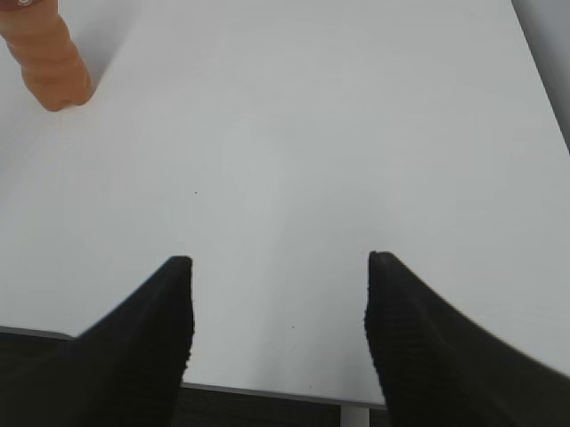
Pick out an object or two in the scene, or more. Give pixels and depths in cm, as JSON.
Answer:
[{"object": "bottle", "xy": [49, 62], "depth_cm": 41.4}]

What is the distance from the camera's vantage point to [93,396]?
0.062 m

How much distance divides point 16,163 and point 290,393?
1.070 ft

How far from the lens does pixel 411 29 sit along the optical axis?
572 millimetres

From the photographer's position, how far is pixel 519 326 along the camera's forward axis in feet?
1.127

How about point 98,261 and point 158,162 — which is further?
point 158,162

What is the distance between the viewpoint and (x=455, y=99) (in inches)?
19.53

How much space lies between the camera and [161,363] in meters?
0.091

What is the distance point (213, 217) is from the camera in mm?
389

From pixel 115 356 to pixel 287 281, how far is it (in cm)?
28.7

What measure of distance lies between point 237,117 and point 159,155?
0.091 meters

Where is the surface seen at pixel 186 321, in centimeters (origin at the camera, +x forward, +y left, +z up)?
(10.8, 2.5, -3.1)

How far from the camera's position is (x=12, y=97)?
46.5 cm

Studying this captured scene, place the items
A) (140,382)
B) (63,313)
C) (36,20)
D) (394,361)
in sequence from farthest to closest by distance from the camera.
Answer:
1. (36,20)
2. (63,313)
3. (394,361)
4. (140,382)

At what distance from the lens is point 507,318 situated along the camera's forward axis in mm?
347

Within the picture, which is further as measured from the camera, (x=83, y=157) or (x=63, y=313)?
(x=83, y=157)

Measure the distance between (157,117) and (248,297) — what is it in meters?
0.224

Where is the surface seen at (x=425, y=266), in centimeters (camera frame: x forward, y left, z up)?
(37.0, -11.7, -5.8)
